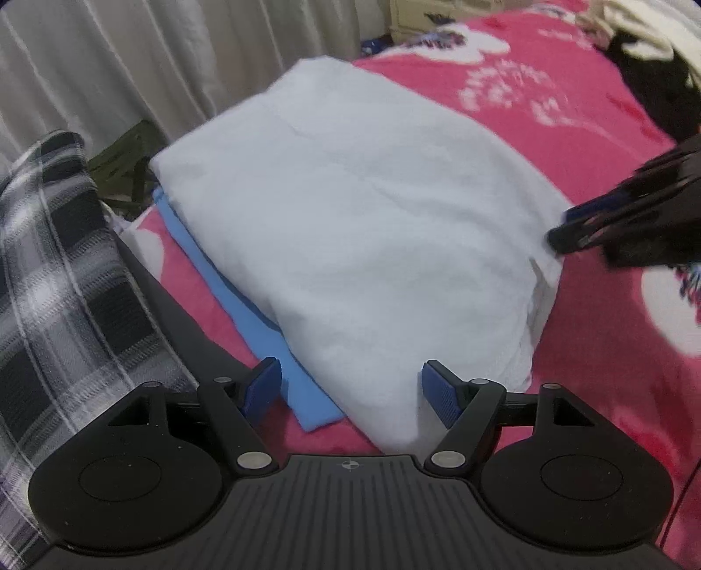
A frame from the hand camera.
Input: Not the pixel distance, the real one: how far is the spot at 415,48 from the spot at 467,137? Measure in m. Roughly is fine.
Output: approx. 0.28 m
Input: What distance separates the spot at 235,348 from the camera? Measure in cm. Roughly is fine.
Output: approx. 20 cm
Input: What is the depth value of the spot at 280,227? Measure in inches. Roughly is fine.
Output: approx. 8 in
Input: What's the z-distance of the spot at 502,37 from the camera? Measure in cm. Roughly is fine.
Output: approx. 40 cm
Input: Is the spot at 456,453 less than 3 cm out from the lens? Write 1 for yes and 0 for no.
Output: 0
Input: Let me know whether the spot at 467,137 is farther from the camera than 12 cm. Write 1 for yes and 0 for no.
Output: 1
